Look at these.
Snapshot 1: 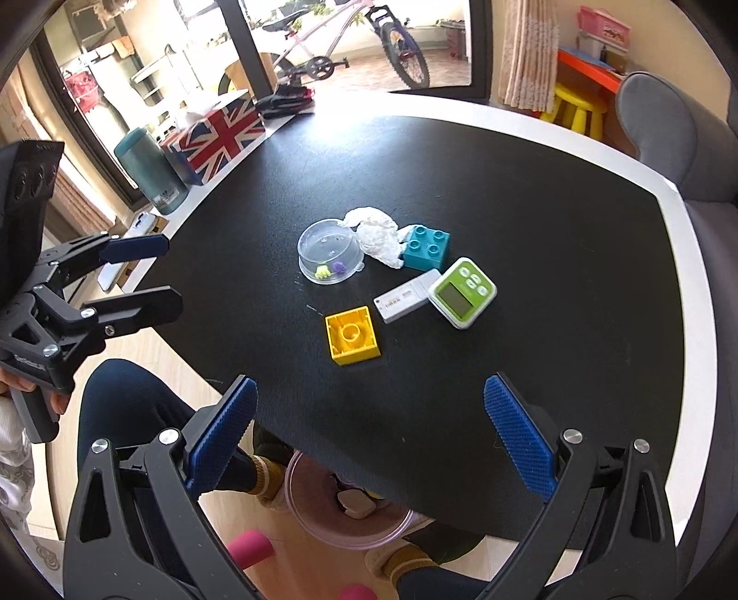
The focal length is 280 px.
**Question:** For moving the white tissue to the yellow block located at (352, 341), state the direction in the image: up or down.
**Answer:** down

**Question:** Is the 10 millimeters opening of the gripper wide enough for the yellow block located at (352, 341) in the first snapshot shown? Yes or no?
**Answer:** No.

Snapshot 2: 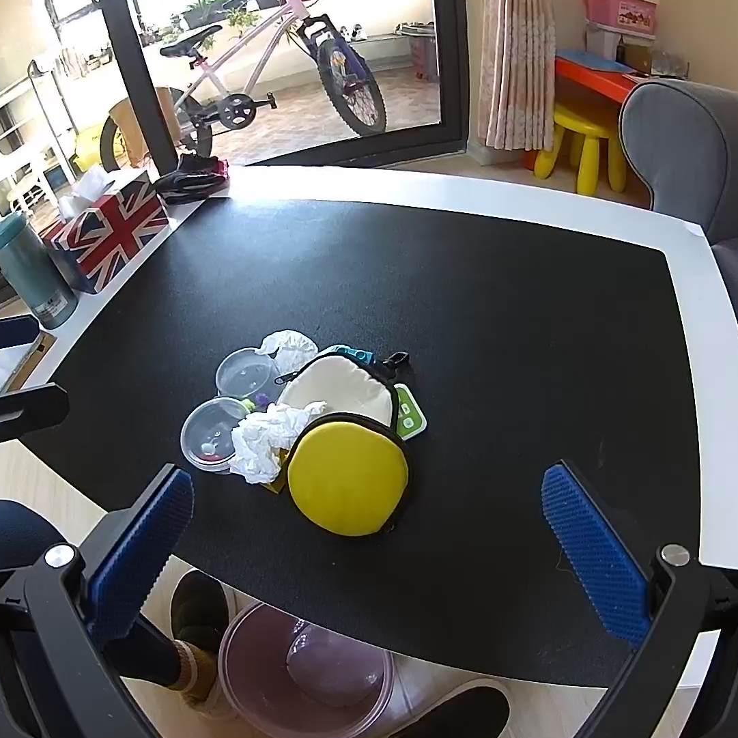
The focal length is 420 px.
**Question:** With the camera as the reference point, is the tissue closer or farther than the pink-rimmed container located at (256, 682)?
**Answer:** closer

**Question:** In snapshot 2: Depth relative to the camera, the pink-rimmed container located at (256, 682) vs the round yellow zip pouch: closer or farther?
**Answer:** farther

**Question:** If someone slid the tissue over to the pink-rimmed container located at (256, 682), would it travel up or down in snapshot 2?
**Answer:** down

